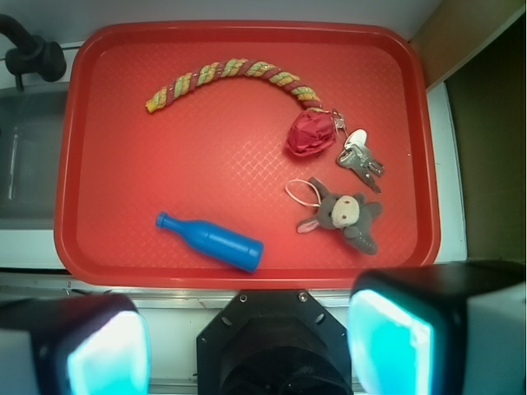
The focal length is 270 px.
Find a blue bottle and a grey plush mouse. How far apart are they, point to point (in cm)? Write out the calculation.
Blue bottle: at (213, 242), depth: about 26.3 cm
Grey plush mouse: at (346, 214), depth: about 25.8 cm
Offset in the image plane: about 13.0 cm
Depth offset = 26.3 - 25.8 = 0.5 cm
Straight-line distance = sqrt(offset in the image plane^2 + depth offset^2) = sqrt(13.0^2 + 0.5^2) = 13.0 cm
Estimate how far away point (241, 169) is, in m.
0.300
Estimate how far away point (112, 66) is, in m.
0.310
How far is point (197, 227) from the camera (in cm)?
26.6
